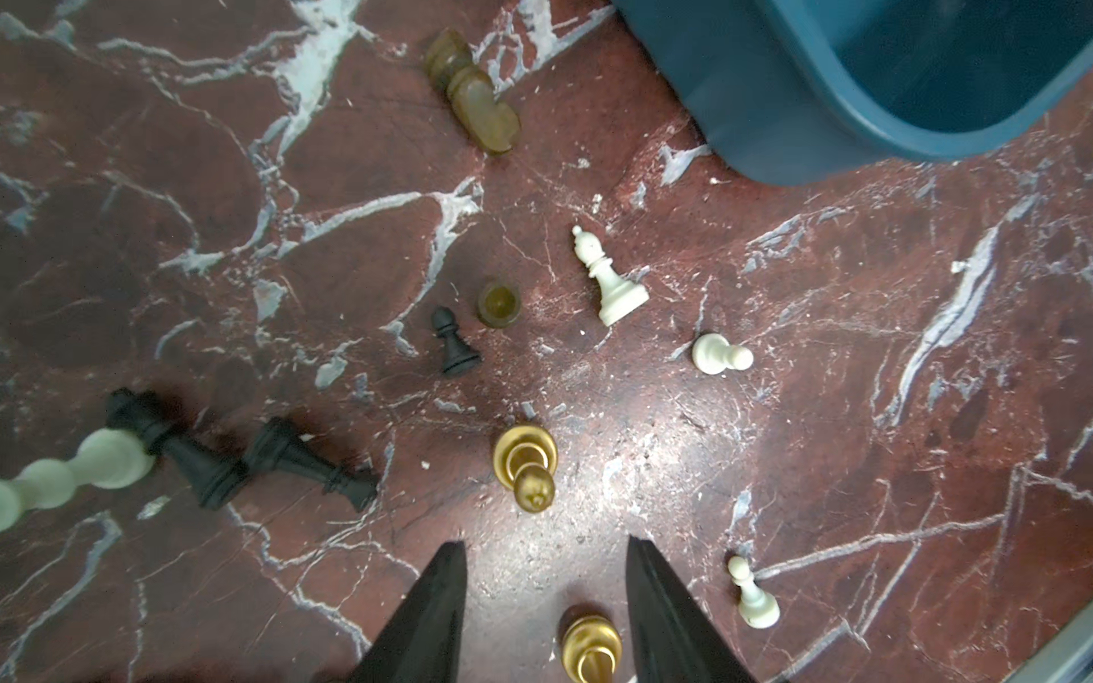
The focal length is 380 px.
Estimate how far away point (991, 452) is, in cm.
19.3
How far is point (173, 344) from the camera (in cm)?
13.2
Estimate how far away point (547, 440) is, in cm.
14.7
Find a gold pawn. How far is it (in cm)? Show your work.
Pixel: (525, 451)
Edges: (524, 424), (524, 510)
Size in the image = 510 - 424 = 86 px
True size ≈ 3.0 cm
Distance = focal length * true size / size in the image = 380 * 3.0 / 86 = 13.3 cm
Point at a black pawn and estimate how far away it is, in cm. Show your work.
Pixel: (461, 357)
Edges: (431, 317), (466, 371)
Size in the image = sqrt((466 - 431)^2 + (371 - 317)^2) = 64 px
True size ≈ 2.3 cm
Distance = focal length * true size / size in the image = 380 * 2.3 / 64 = 13.7 cm
